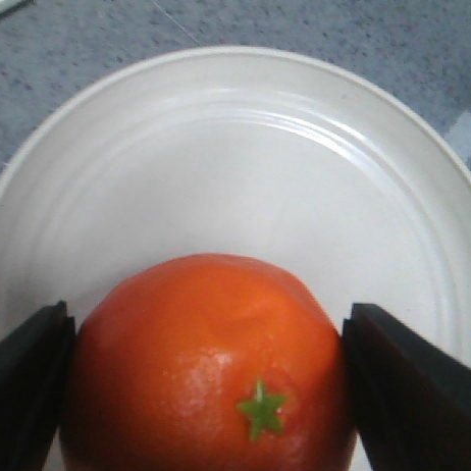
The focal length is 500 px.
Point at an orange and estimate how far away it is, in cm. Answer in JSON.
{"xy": [208, 372], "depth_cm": 8.8}
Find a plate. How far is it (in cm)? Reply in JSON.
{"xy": [290, 173], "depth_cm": 22.0}
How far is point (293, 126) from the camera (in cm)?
22.2
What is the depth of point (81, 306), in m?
0.183
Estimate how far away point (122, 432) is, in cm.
8.9
